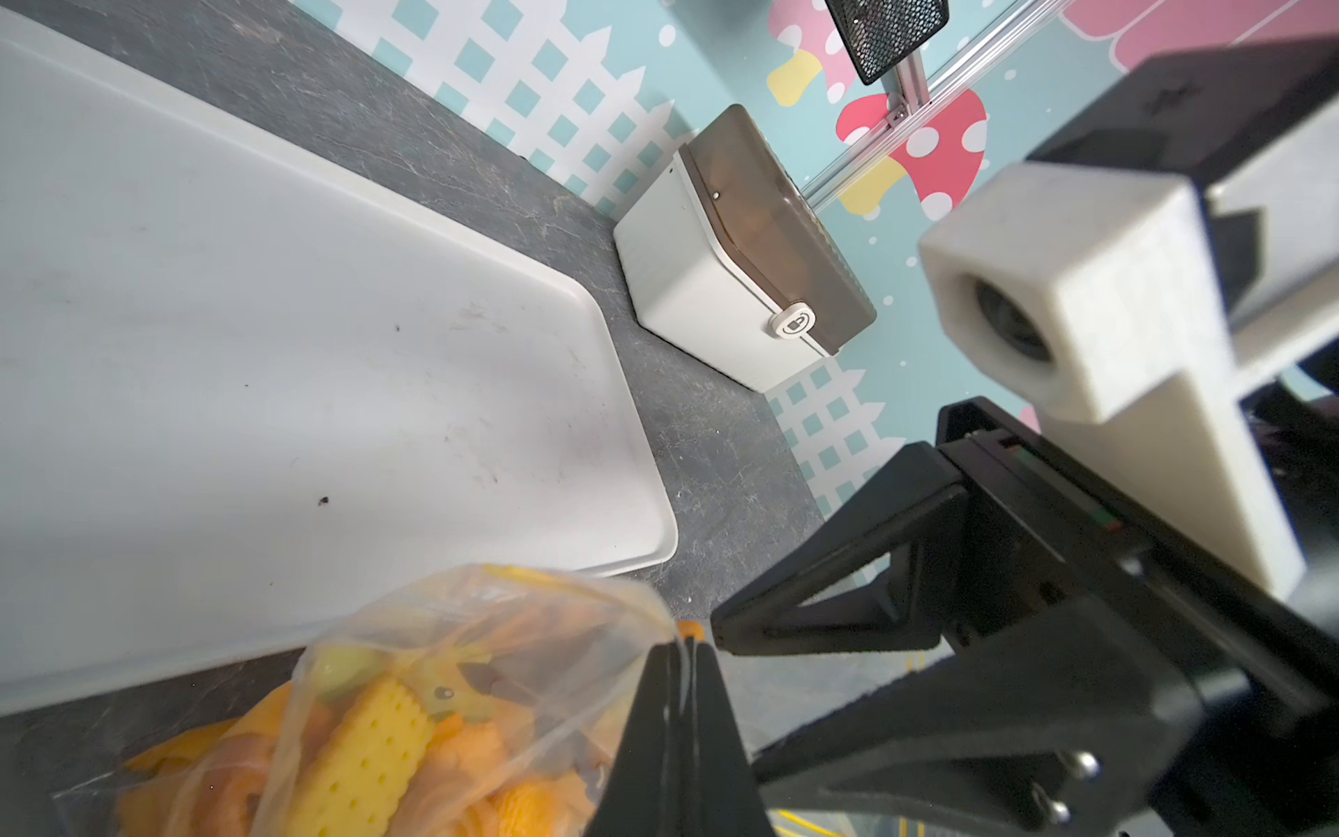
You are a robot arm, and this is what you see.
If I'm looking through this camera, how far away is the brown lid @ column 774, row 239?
~49.6cm
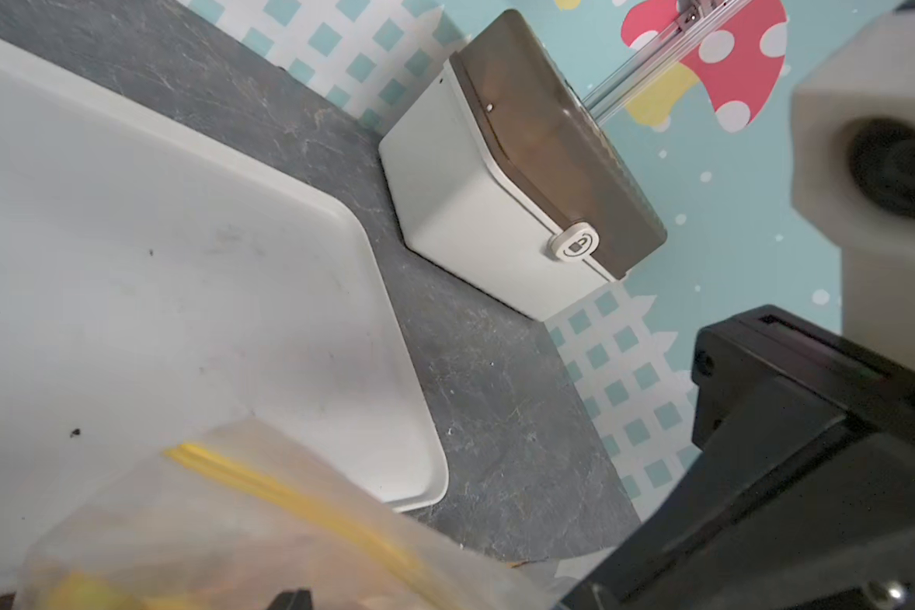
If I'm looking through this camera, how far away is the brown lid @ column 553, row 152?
~50.9cm
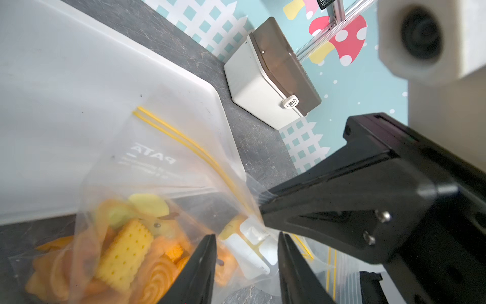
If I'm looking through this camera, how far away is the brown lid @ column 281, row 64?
~46.4cm
